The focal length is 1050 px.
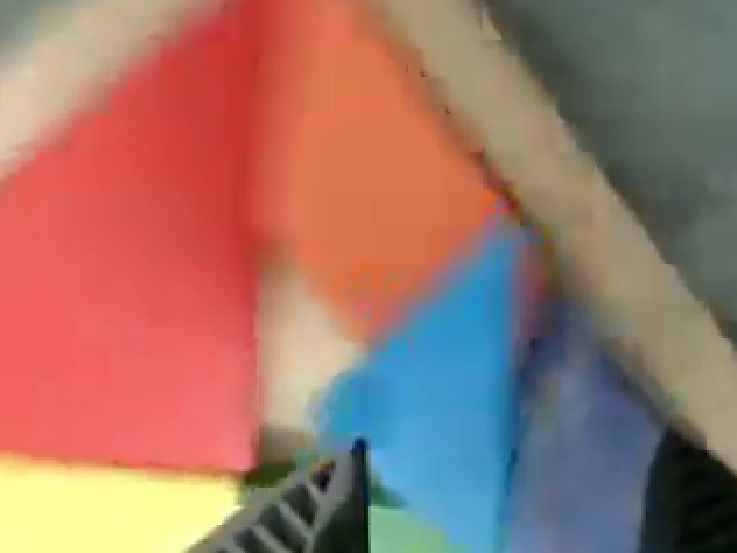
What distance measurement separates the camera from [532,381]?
0.141 meters

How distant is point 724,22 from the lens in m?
0.134

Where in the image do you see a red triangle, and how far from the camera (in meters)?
(66, 295), 0.142 meters

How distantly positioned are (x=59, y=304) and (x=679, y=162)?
0.275 feet

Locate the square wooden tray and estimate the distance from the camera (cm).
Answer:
[635,278], 13.5 cm

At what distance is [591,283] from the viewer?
13.6 centimetres

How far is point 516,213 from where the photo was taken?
0.440 feet

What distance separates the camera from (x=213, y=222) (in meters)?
0.137

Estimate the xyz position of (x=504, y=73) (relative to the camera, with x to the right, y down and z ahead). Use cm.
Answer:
(1.7, -2.5, 13.0)

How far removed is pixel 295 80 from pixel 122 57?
0.069 ft

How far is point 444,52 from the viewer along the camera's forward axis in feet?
0.428

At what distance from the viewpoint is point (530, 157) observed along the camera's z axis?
0.434 feet

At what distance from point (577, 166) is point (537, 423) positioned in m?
0.036

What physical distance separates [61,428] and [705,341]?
0.087 meters

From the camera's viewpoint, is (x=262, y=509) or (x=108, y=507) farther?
(x=108, y=507)

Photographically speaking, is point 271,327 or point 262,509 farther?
point 271,327

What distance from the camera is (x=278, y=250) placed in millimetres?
138

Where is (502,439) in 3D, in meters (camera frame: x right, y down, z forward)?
(0.018, 0.022, 0.141)
